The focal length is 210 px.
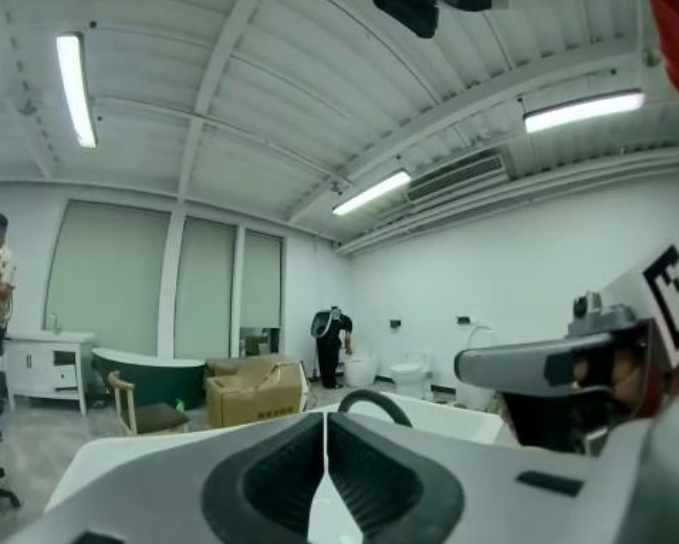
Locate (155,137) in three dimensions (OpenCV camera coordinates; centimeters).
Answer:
(-192.4, -155.6, 169.7)

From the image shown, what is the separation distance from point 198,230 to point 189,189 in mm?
625

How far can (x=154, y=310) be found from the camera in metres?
2.227

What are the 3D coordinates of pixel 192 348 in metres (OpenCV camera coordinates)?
(-2.065, 1.035, 2.474)

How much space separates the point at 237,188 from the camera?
2.871 meters

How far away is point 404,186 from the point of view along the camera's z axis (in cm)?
295.6

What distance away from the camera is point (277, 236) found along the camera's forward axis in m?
3.752

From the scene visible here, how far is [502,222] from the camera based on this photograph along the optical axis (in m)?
2.601

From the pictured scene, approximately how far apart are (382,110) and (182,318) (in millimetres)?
3430

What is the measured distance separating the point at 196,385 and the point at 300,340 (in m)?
1.892

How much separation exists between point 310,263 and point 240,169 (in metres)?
2.042

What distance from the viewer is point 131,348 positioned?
75.10 inches

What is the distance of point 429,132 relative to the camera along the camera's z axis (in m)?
1.847

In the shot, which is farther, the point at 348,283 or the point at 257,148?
the point at 348,283

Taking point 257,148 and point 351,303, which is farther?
point 351,303

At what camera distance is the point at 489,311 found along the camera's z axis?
254.8 centimetres

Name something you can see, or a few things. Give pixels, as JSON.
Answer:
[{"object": "black spout", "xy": [368, 399]}]

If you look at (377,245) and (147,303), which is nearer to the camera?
(147,303)
